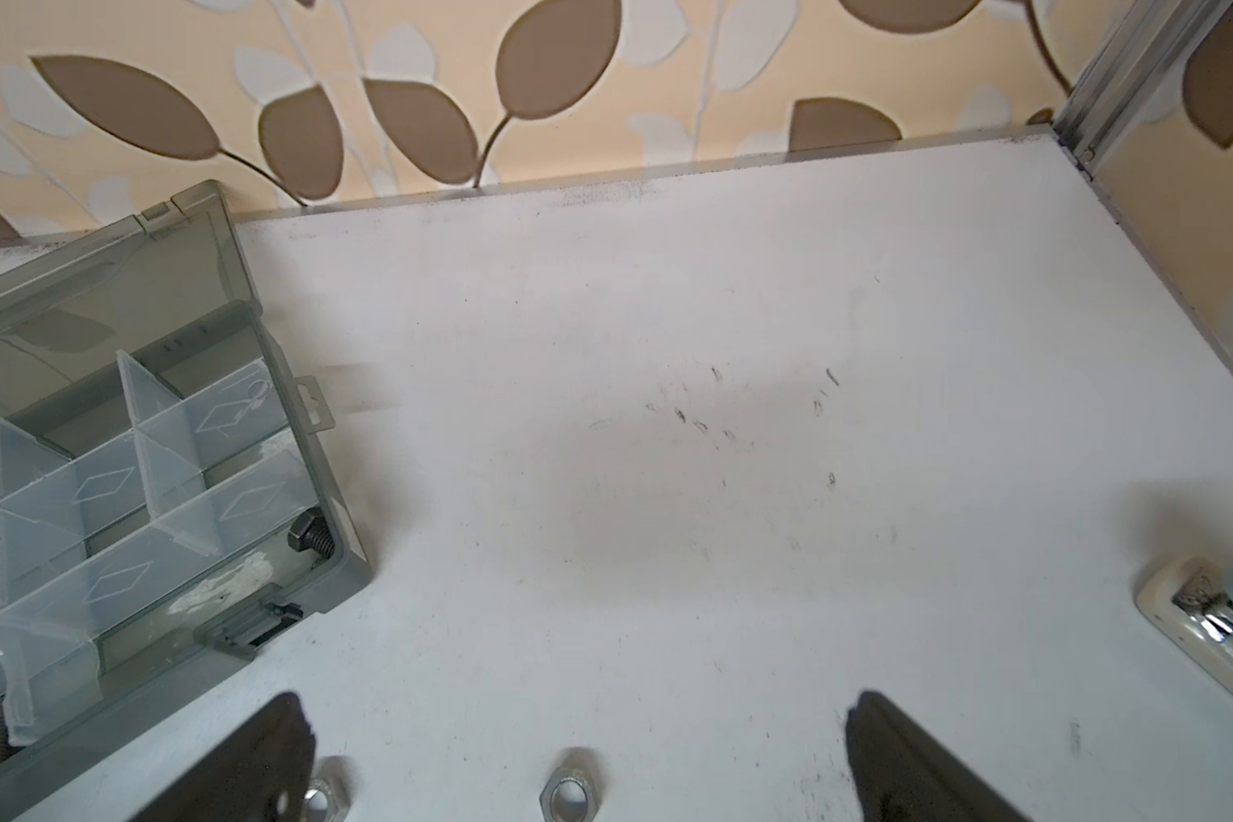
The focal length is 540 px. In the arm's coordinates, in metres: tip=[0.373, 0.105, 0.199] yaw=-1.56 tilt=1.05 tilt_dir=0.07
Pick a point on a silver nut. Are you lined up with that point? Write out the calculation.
Silver nut: at (568, 805)
Spot straight below the gripper: (617, 776)
Offset right in the picture ≈ -0.023 m
Offset up in the picture ≈ -0.011 m
Picture right, in the arm's axes = (cos(yaw), sin(yaw)) = (cos(-1.56), sin(-1.56)) = (0.011, -1.000)
Picture up, in the arm's axes = (-sin(yaw), cos(yaw)) = (1.000, 0.011)
Move = offset right × picture right + offset up × picture up = -0.023 × (0.011, -1.000) + (-0.011) × (1.000, 0.011) = (-0.011, 0.023) m
New position = tip + move = (0.373, 0.105) + (-0.011, 0.023) = (0.362, 0.128) m
Length of the move = √((-0.011)² + 0.023²) = 0.025 m
Lined up (within 0.02 m)? 0.025 ≥ 0.02, so no
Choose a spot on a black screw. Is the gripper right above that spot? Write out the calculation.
Black screw: at (309, 533)
Spot straight below the gripper: (617, 776)
Offset right in the picture ≈ -0.170 m
Offset up in the picture ≈ 0.108 m
Picture right, in the arm's axes = (cos(yaw), sin(yaw)) = (cos(-1.56), sin(-1.56)) = (0.011, -1.000)
Picture up, in the arm's axes = (-sin(yaw), cos(yaw)) = (1.000, 0.011)
Move = offset right × picture right + offset up × picture up = -0.170 × (0.011, -1.000) + 0.108 × (1.000, 0.011) = (0.106, 0.171) m
New position = tip + move = (0.373, 0.105) + (0.106, 0.171) = (0.479, 0.276) m
Length of the move = √(0.106² + 0.171²) = 0.201 m
Lined up (within 0.02 m)? 0.201 ≥ 0.02, so no
